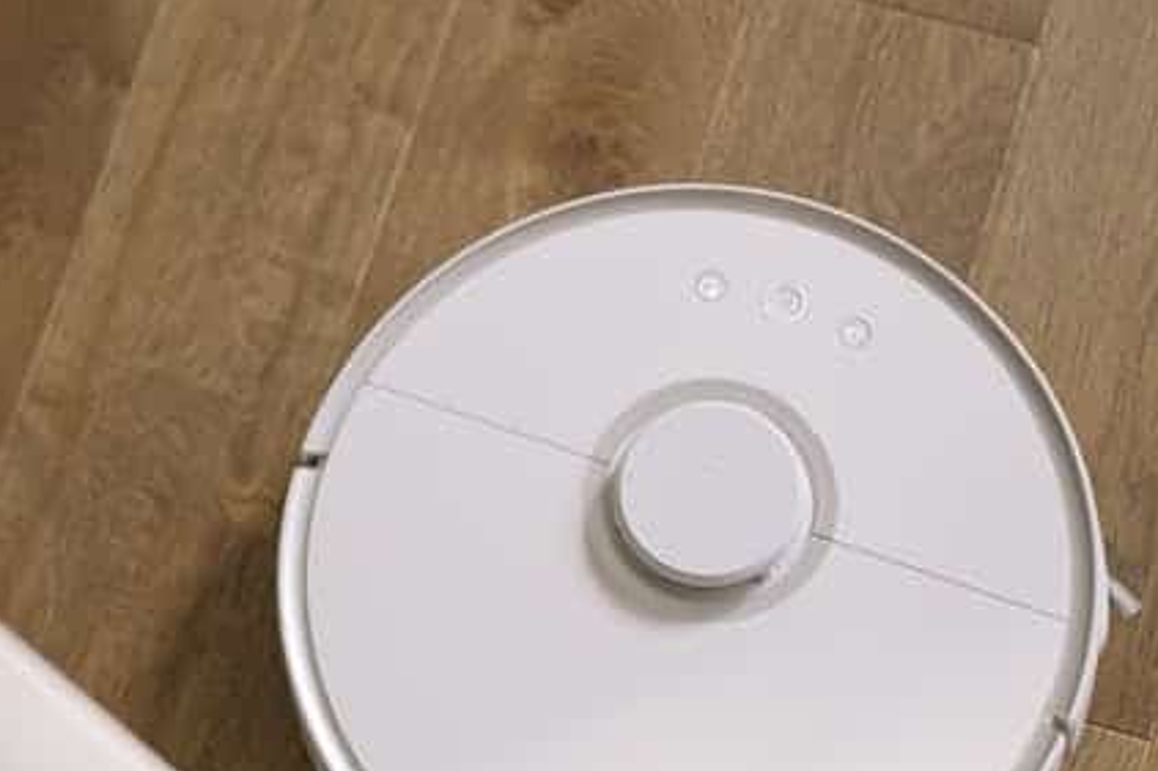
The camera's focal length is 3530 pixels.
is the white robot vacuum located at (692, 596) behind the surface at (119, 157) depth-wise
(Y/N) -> N
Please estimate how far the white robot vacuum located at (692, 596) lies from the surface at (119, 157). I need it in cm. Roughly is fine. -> 43 cm
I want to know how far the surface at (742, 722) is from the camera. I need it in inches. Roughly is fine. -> 56 in
